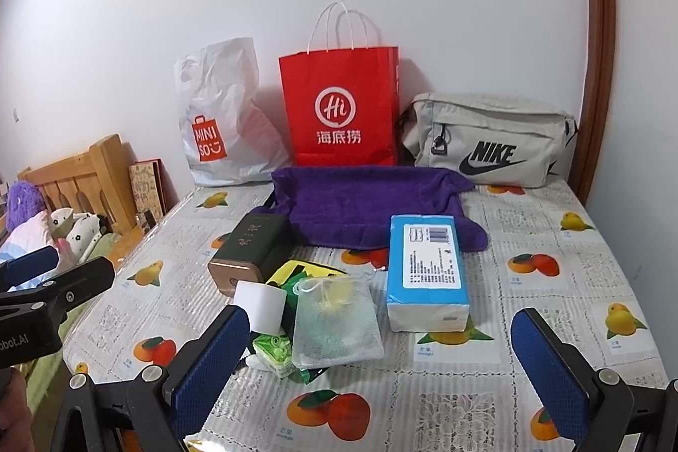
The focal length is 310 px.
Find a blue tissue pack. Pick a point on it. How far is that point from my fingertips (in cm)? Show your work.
Where the fingertips would meet: pixel (383, 304), depth ≈ 12.9 cm
Blue tissue pack: pixel (425, 291), depth ≈ 32.2 cm
Ahead = object depth − fingertip depth = 32.2 − 12.9 = 19.3 cm
Right of the fingertips ≈ 4.7 cm
Down from the fingertips ≈ 4.0 cm
Straight-line distance = √(ahead² + right² + down²) = √(19.3² + 4.7² + 4.0²) = 20.3 cm
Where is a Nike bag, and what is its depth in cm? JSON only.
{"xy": [495, 140], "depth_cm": 57.4}
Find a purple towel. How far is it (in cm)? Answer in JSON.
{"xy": [330, 205], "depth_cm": 56.8}
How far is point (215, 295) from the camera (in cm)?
39.2
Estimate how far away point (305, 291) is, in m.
0.32
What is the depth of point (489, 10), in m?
0.55
